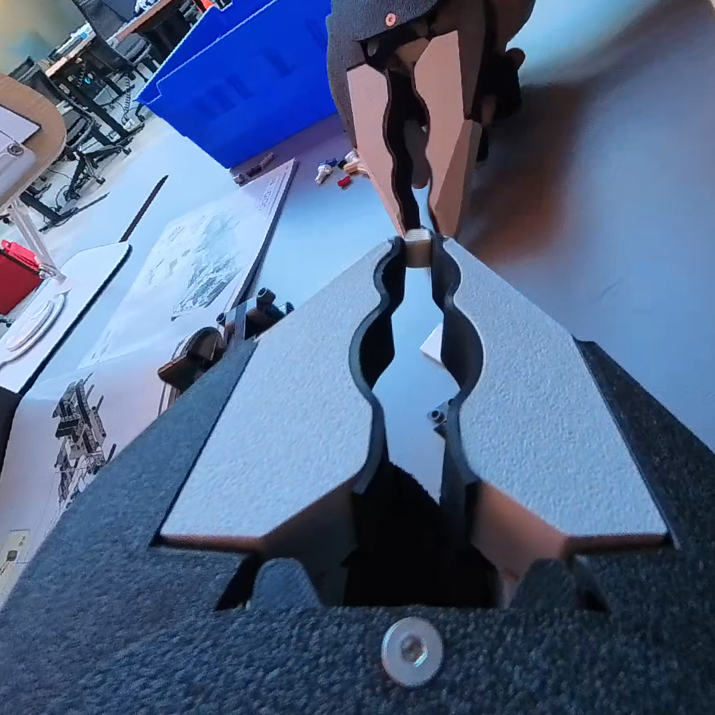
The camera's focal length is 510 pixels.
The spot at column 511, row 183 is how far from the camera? 10.2 in.
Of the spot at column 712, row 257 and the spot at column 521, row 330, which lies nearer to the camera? The spot at column 521, row 330 is nearer.
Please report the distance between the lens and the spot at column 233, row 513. Roughly 2.8 in from the viewpoint.
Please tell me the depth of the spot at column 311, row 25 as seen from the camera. About 15.1 in from the camera.
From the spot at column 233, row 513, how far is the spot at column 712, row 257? About 7.3 in.
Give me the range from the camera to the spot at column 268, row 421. 3.3 in, roughly.
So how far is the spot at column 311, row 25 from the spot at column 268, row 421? ~16.0 in
